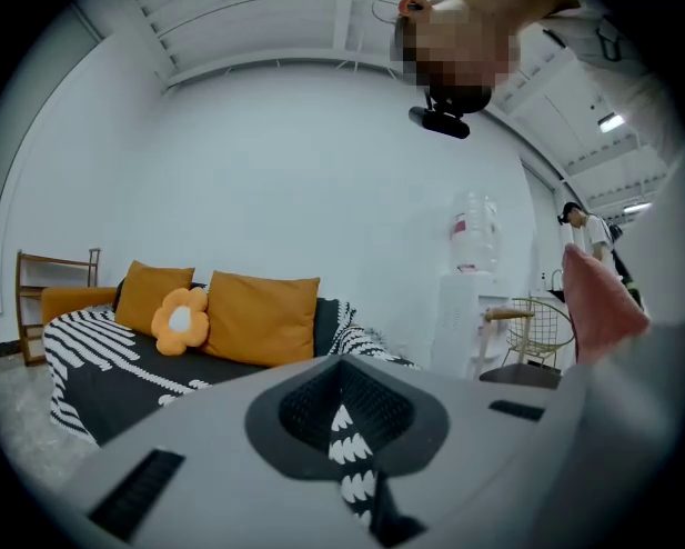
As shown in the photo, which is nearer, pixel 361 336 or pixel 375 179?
pixel 361 336

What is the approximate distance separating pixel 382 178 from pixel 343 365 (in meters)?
1.049

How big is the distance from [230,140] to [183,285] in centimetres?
98.3

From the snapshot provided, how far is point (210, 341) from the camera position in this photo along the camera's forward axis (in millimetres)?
535

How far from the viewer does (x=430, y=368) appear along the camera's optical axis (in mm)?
863

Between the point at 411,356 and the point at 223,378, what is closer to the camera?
the point at 223,378

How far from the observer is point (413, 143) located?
3.122 feet

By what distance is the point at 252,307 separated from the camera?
0.586m

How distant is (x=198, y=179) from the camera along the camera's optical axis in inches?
30.93

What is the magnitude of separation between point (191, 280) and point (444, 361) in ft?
4.555

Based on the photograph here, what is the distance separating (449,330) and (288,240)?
0.969 metres

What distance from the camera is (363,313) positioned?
0.847 m

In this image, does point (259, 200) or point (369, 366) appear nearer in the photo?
point (369, 366)

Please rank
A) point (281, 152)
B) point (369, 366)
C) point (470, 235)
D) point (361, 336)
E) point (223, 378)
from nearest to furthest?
point (369, 366)
point (223, 378)
point (361, 336)
point (470, 235)
point (281, 152)

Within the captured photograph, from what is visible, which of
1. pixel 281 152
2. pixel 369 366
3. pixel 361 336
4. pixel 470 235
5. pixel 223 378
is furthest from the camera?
pixel 281 152

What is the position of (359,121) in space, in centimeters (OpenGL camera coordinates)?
(12.2, 105.9, -92.2)

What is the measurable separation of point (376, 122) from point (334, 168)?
0.544m

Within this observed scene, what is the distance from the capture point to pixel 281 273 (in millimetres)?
813

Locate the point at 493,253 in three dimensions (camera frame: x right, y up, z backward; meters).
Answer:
(0.763, 0.104, -0.681)

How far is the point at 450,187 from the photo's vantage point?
37.53 inches

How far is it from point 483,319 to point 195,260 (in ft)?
4.931

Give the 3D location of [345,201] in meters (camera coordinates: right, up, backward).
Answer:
(0.019, 0.398, -0.871)

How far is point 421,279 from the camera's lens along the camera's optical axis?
88.7cm
